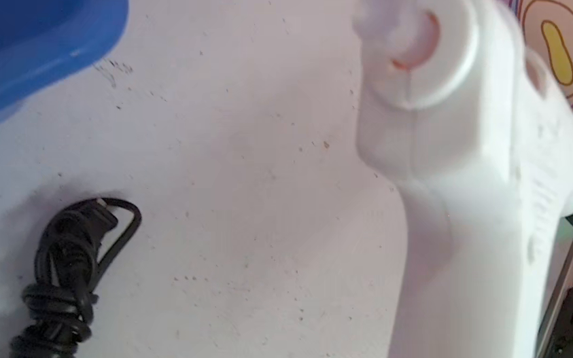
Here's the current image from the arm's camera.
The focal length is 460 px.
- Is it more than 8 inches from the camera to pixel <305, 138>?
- Yes
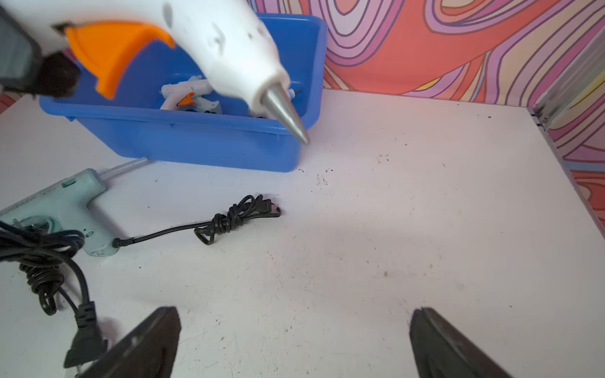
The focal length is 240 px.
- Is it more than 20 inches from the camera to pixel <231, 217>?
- No
